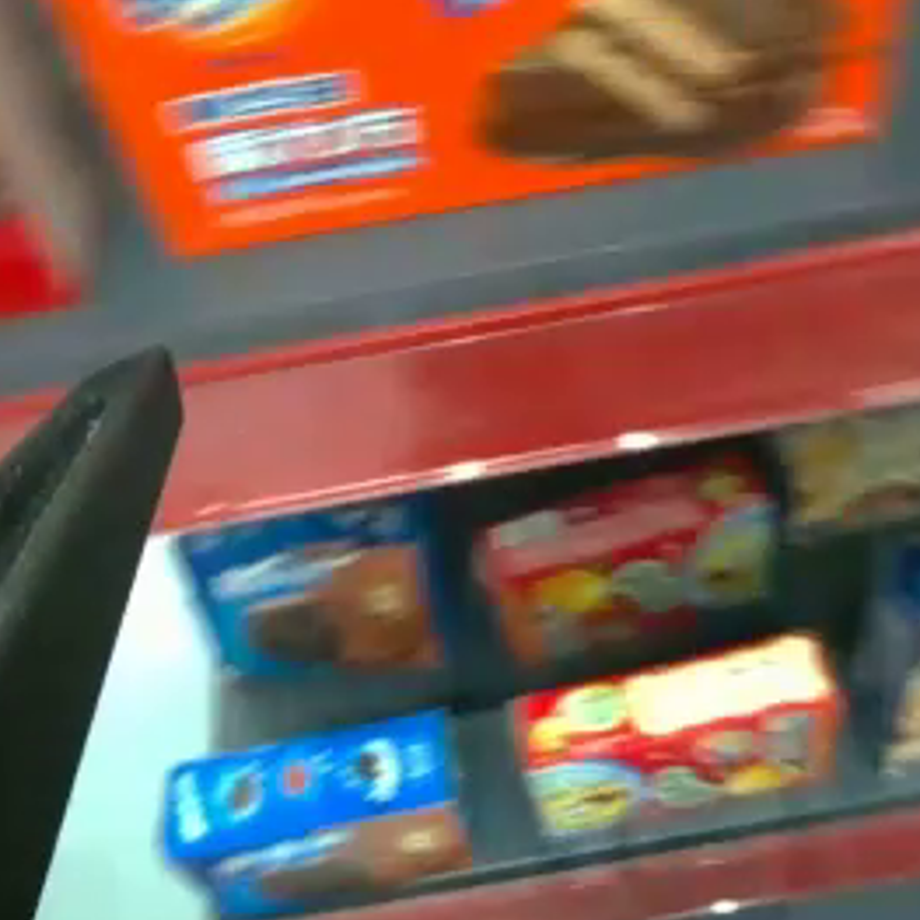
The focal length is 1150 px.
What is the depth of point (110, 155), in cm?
32.9
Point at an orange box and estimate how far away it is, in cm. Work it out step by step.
Pixel: (414, 15)
Edges: (75, 38), (893, 38)
Apparent span = 893 - 75 = 818 px
Physical span: about 19.1 cm
Depth = focal length * physical span / apparent span = 1150 * 19.1 / 818 = 26.9 cm
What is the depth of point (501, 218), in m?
0.30
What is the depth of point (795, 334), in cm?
29.9
